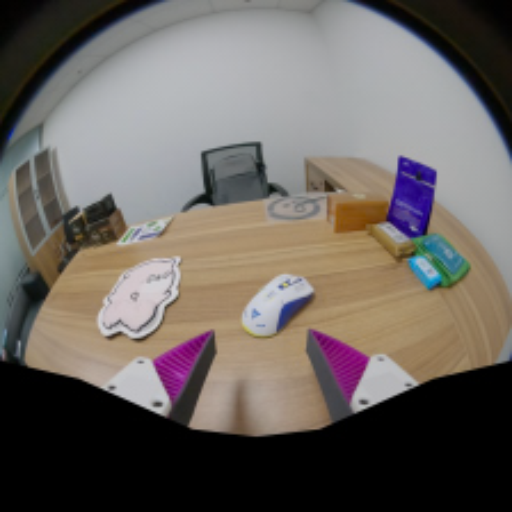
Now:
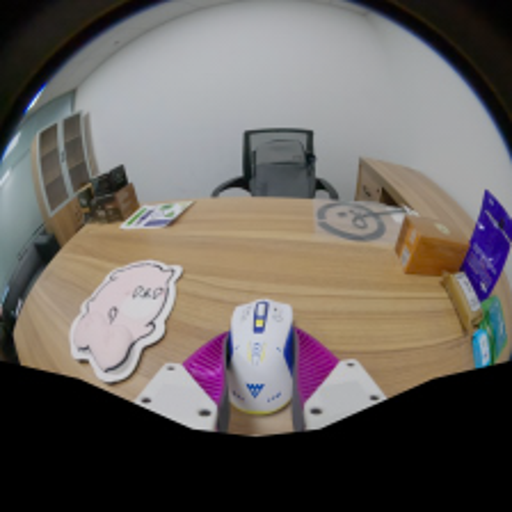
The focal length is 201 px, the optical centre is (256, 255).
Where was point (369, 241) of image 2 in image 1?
[307, 218]
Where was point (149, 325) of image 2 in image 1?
[166, 293]
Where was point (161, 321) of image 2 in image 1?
[174, 288]
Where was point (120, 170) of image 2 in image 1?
[109, 197]
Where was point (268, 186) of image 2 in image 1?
[228, 196]
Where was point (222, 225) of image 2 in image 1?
[201, 227]
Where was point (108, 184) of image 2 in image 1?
[102, 209]
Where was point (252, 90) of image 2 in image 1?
[204, 112]
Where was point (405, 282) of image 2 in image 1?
[335, 237]
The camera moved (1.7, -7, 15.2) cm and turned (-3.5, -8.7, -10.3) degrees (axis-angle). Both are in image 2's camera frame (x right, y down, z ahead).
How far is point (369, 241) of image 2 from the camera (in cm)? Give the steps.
In image 1: (307, 218)
Lens distortion: too large to triangulate
Depth ≈ 33.3 cm
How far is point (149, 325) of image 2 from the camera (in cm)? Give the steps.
In image 1: (166, 293)
Lens distortion: too large to triangulate
Depth ≈ 22.4 cm
